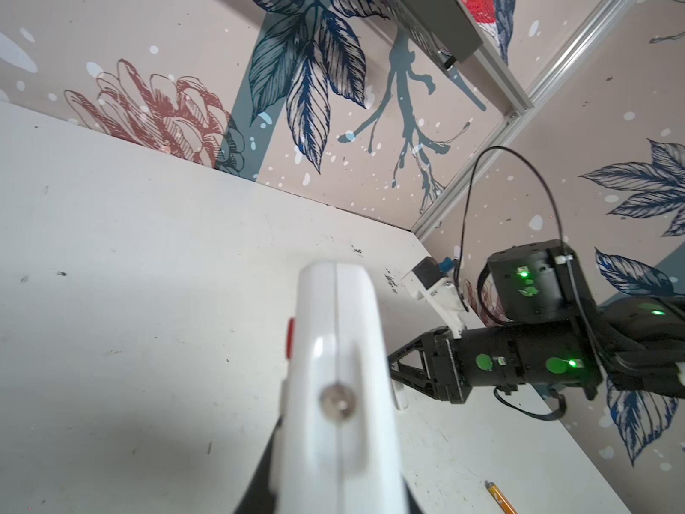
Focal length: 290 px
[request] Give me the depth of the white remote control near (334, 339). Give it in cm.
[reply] 6 cm
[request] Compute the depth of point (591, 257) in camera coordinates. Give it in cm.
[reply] 65 cm
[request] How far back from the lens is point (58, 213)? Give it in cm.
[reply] 28 cm
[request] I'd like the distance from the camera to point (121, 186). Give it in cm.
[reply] 35 cm
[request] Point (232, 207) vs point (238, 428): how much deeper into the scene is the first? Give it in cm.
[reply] 21 cm
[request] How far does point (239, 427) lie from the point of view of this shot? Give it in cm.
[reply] 25 cm
